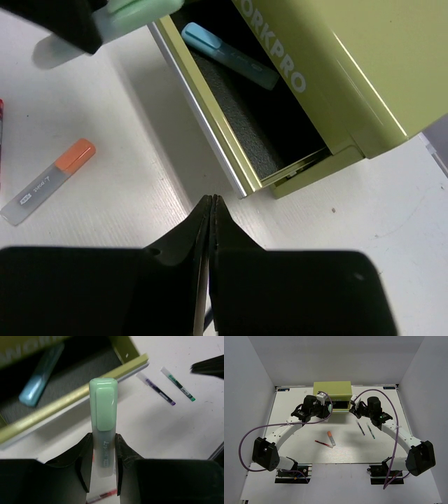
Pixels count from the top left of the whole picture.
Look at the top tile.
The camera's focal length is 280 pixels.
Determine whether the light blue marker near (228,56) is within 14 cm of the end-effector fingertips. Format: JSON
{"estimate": false}
